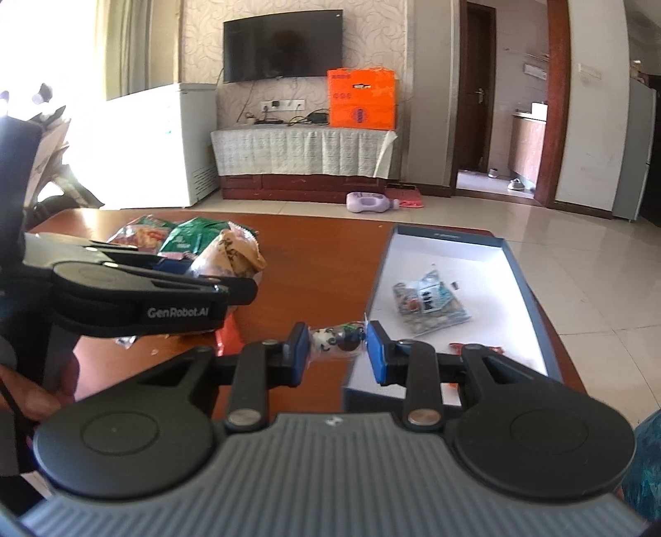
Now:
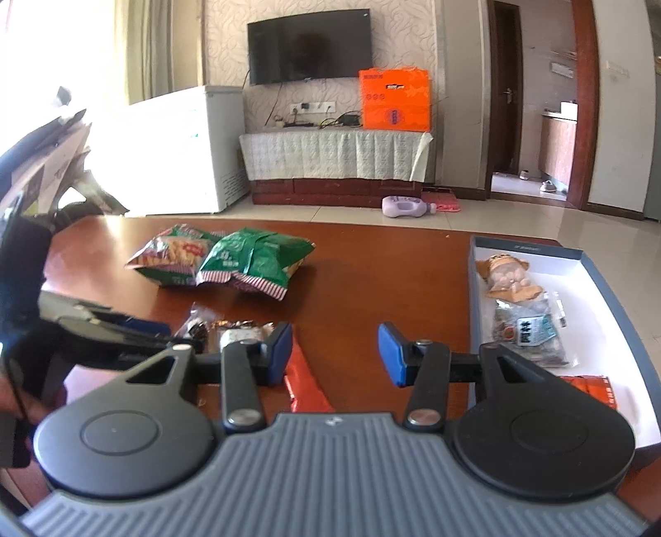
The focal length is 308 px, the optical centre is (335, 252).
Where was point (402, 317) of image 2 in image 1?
[320, 291]
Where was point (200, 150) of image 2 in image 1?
[172, 146]
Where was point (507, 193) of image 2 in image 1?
[474, 191]
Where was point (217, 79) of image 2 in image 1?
[191, 77]
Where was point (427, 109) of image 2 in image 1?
[392, 108]
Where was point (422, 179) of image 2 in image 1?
[385, 175]
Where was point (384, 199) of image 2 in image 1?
[348, 195]
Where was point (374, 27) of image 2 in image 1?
[345, 28]
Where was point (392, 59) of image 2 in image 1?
[362, 59]
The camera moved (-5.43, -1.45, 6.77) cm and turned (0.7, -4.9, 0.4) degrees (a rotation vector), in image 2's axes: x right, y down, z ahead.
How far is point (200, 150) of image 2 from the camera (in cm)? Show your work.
In image 1: (172, 146)
Lens distortion: too large to triangulate
Depth ≈ 178.0 cm
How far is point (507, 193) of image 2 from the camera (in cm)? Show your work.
In image 1: (474, 191)
Lens distortion: too large to triangulate
Depth ≈ 233.8 cm
